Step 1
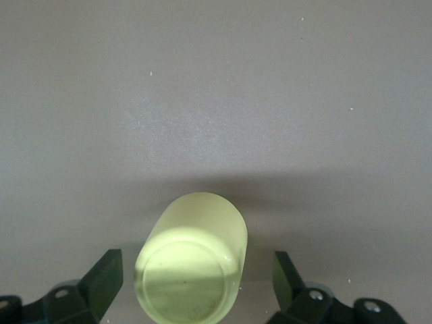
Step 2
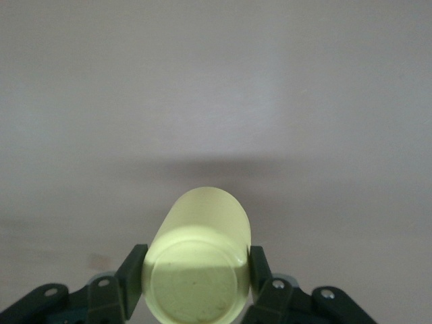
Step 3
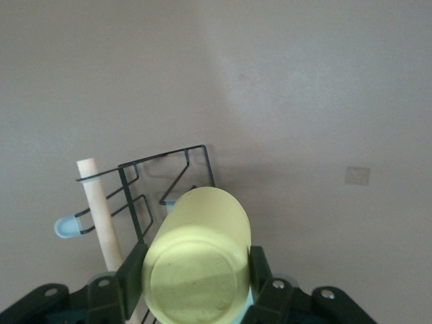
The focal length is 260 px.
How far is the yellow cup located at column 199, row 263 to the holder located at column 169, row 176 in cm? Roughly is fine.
25 centimeters
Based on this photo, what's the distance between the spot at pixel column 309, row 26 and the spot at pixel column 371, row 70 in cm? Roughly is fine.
9 centimeters
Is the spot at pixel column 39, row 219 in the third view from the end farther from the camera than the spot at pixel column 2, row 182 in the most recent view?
no
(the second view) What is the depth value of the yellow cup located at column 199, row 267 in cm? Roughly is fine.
13 centimeters
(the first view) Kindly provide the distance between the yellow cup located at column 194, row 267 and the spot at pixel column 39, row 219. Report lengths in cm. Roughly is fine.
17 centimeters
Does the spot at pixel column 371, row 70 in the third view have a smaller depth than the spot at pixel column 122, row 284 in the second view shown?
no
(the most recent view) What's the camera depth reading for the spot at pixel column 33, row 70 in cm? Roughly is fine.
38 centimeters
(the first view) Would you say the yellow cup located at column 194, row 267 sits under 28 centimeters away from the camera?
yes
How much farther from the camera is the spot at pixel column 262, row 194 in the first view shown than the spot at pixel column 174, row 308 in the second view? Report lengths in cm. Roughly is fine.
8 centimeters
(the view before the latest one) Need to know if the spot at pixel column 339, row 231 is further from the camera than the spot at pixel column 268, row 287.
yes
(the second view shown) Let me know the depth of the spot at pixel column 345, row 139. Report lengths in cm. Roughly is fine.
34 centimeters
